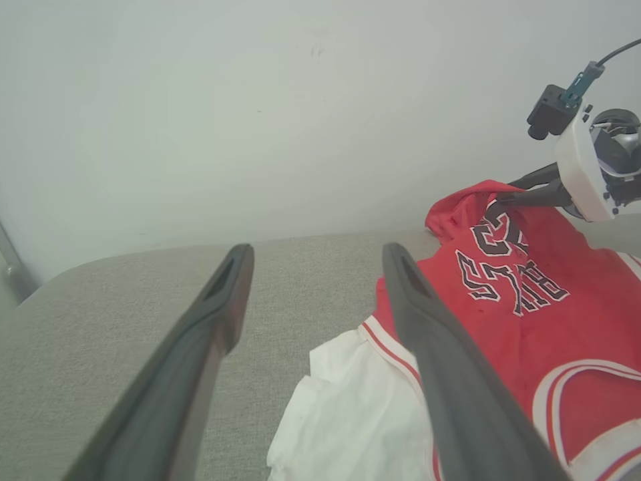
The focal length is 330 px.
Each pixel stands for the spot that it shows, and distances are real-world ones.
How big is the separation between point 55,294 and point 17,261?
414 millimetres

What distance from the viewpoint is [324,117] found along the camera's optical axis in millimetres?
579

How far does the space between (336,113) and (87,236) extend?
0.555 metres

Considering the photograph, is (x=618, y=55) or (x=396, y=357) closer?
(x=396, y=357)

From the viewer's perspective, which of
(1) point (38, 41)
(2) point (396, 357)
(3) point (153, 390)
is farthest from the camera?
(1) point (38, 41)

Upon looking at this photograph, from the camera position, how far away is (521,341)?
0.275 meters

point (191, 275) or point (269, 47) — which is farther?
point (269, 47)

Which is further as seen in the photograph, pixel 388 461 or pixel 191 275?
pixel 191 275

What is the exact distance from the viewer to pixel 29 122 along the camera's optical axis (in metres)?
0.555

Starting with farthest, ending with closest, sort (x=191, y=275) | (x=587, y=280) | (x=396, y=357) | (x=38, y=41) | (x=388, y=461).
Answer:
1. (x=38, y=41)
2. (x=191, y=275)
3. (x=587, y=280)
4. (x=396, y=357)
5. (x=388, y=461)

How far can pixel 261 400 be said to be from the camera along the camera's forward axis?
249 mm

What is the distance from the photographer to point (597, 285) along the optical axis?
314 millimetres

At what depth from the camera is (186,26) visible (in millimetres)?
501

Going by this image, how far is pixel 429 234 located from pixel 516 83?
1.158ft

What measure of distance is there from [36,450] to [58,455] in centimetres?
2.0

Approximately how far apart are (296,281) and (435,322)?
0.312 m

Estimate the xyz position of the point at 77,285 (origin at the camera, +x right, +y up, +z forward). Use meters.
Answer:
(-0.306, -0.057, 0.415)

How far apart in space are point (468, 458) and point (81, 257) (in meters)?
0.826

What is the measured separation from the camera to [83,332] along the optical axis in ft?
1.085

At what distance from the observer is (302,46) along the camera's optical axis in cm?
52.4

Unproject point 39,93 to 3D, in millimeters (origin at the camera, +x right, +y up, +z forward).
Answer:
(-470, 246, 533)

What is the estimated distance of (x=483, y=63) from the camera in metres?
0.547

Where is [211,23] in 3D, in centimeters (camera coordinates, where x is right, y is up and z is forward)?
(-17.2, 34.1, 50.1)
